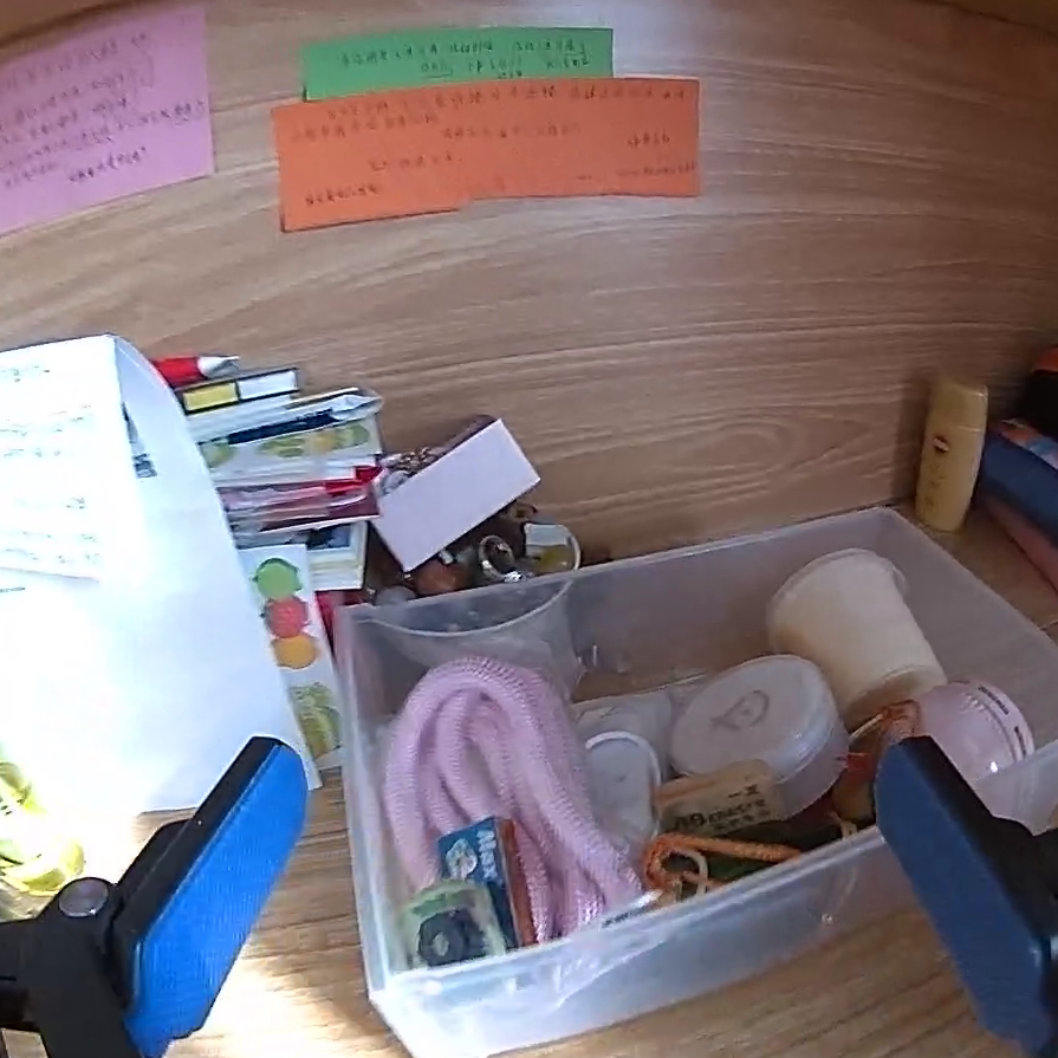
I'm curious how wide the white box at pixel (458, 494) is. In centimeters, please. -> 3.4cm
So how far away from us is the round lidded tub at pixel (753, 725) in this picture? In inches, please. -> 9.9in
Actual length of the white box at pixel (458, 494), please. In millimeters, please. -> 71mm
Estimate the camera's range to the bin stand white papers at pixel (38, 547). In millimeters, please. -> 169mm
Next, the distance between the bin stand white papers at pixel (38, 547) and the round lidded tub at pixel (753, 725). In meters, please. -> 0.244m
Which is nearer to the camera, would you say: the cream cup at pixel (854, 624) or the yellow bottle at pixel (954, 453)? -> The cream cup
